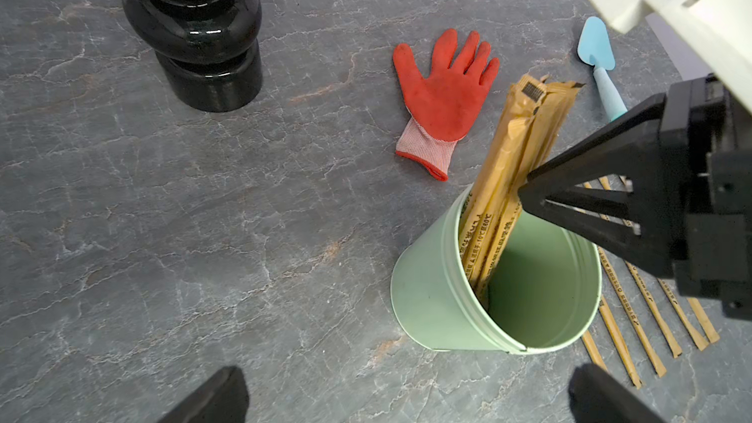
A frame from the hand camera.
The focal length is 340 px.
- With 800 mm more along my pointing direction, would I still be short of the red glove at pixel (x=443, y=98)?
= no
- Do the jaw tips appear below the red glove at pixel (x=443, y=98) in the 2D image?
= yes
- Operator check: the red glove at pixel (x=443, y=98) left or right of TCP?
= right
